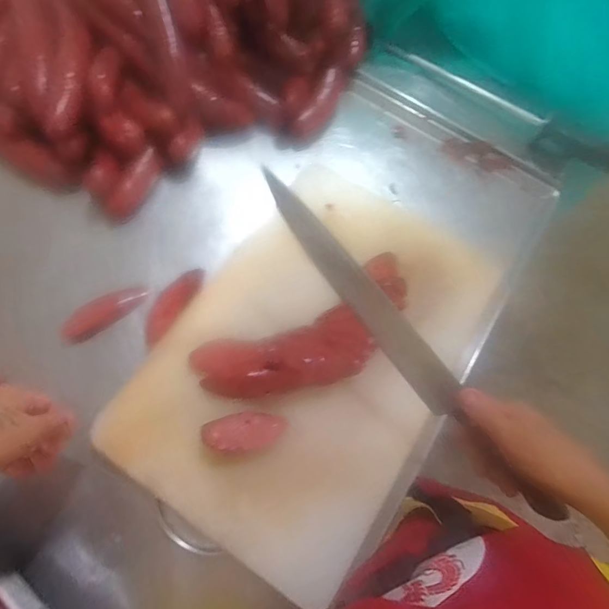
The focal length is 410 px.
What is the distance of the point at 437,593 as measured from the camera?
265mm

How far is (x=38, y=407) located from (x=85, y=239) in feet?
0.842

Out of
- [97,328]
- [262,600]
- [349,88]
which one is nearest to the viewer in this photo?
[262,600]

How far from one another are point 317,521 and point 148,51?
0.614m

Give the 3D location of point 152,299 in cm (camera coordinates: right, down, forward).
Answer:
(-19.1, -0.6, 51.0)

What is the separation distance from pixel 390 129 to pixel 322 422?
0.457 meters

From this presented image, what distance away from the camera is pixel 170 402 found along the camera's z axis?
42.8 centimetres

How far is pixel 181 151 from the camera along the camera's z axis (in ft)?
1.820

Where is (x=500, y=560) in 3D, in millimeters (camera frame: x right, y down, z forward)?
(132, 173, 273)

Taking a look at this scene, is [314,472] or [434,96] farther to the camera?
[434,96]

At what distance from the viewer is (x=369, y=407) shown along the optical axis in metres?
0.450

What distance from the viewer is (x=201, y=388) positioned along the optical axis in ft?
1.430

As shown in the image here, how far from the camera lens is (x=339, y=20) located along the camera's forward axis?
0.577 metres

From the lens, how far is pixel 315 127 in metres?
0.601

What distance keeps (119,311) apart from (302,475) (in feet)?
0.970

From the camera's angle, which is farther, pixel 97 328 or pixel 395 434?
pixel 97 328

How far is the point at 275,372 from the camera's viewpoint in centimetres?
43.5

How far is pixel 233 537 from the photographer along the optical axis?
39.3cm

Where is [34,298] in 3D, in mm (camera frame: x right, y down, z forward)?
(-338, -7, 508)

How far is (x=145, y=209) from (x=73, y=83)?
167 mm

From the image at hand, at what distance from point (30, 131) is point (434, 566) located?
0.646 m

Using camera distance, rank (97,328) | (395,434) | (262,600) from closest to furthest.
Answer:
(262,600) → (395,434) → (97,328)
